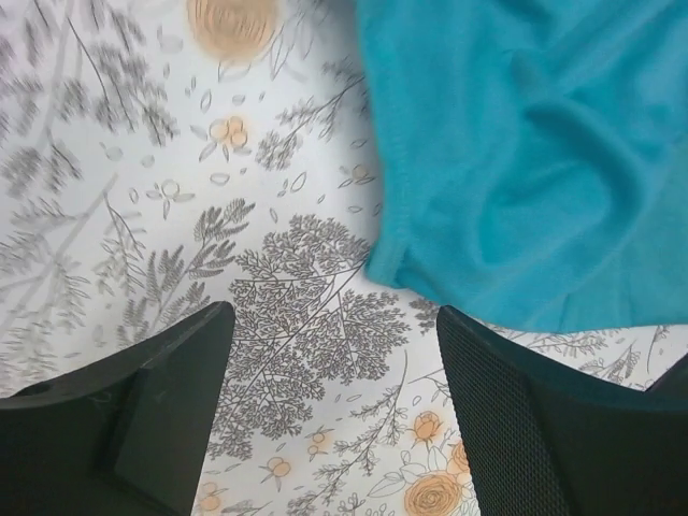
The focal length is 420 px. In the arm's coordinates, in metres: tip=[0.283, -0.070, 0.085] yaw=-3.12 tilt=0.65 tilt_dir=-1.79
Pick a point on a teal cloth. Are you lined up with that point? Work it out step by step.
Teal cloth: pixel (531, 117)
Going straight down, the gripper lands at: (308, 260)
Gap right in the picture ≈ 0.102 m
Gap up in the picture ≈ 0.071 m
Picture right, in the arm's axes = (cos(yaw), sin(yaw)) = (cos(-3.12), sin(-3.12)) = (-1.000, -0.022)
Picture up, in the arm's axes = (-sin(yaw), cos(yaw)) = (0.022, -1.000)
Move = gap right × picture right + gap up × picture up = 0.102 × (-1.000, -0.022) + 0.071 × (0.022, -1.000) = (-0.100, -0.073) m
Goal = tip + move = (0.283, -0.070) + (-0.100, -0.073) = (0.183, -0.143) m
Distance to move = √((-0.100)² + (-0.073)²) = 0.124 m
Lined up (within 0.02 m)? 0.124 ≥ 0.02, so no
